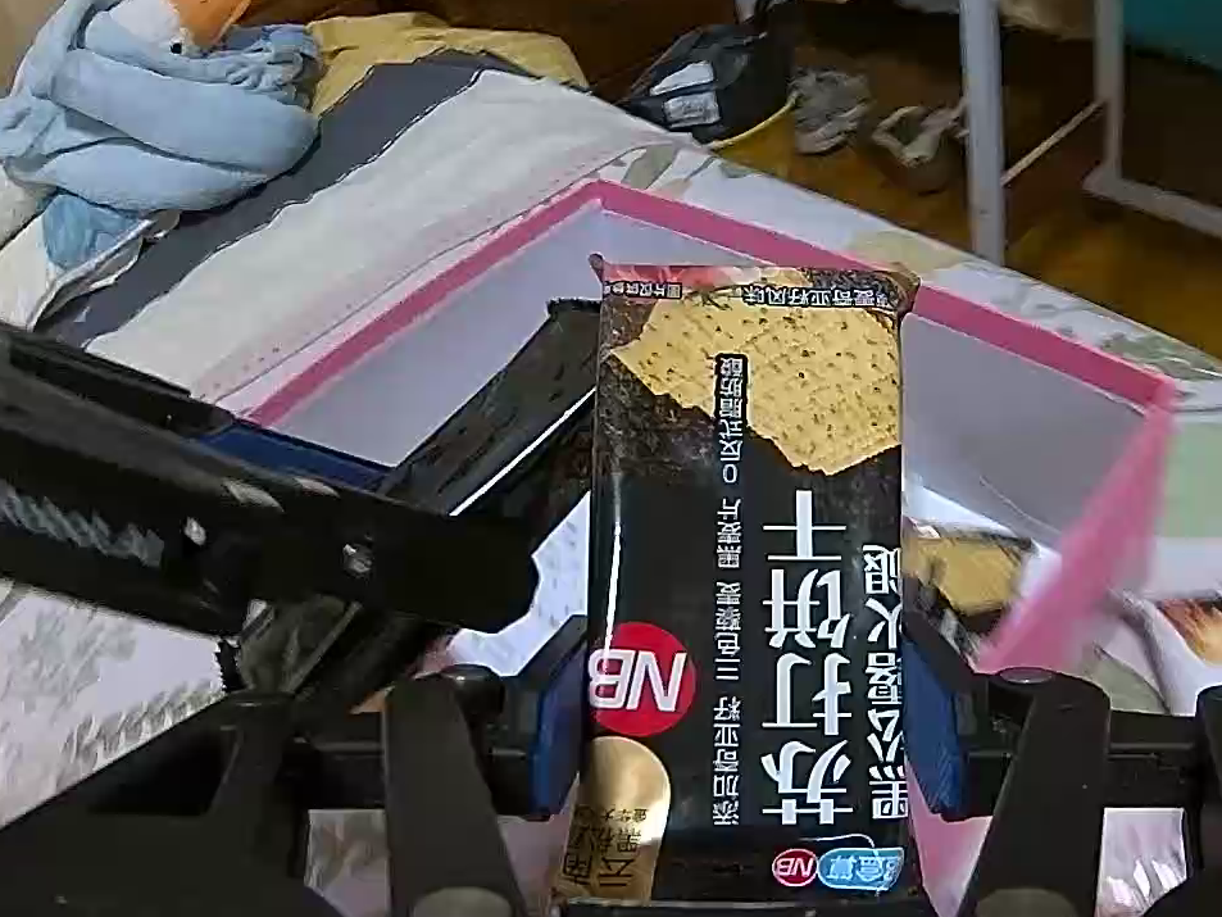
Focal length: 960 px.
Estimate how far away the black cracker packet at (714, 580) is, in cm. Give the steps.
True span ≈ 4.4 cm
Edge pixels: (592, 579), (901, 584)
Apparent span = √((901 - 592)² + (584 - 579)²) = 309 px
Depth = focal length · true span / apparent span = 960 · 4.4 / 309 = 13.7 cm
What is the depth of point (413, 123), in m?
0.836
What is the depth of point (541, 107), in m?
0.815
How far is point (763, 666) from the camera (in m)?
0.127
